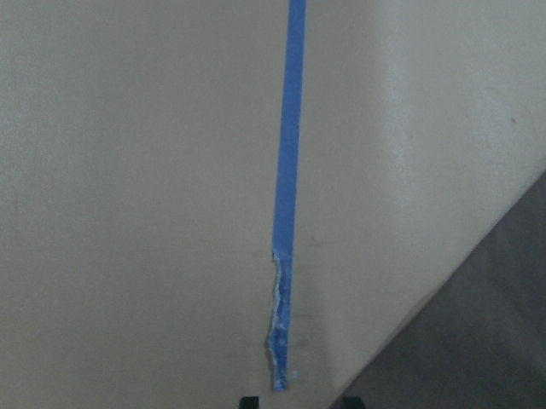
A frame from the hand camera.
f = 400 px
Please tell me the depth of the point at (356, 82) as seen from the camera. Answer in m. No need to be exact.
about 0.22 m
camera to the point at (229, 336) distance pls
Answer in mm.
about 172 mm
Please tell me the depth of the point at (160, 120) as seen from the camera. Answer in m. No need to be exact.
about 0.21 m
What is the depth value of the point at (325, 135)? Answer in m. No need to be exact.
about 0.21 m
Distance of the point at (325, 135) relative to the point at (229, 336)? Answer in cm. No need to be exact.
about 11 cm
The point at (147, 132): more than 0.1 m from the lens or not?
yep
